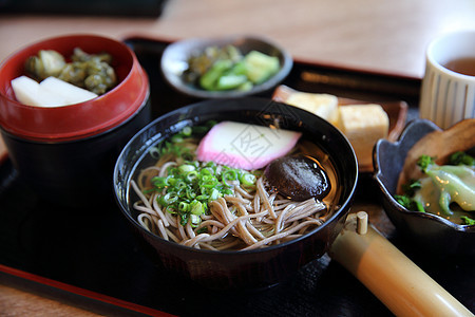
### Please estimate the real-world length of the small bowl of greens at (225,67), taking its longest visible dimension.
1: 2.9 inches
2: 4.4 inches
2

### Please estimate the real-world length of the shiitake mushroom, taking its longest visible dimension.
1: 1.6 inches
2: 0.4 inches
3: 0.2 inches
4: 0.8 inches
1

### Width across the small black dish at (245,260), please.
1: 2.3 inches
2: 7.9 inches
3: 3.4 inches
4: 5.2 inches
4

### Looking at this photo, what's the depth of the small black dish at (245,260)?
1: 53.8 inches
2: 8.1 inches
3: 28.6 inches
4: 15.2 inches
4

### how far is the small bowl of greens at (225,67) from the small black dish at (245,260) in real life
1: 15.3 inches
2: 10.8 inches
2

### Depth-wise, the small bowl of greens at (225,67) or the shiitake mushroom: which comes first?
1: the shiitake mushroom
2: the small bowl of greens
1

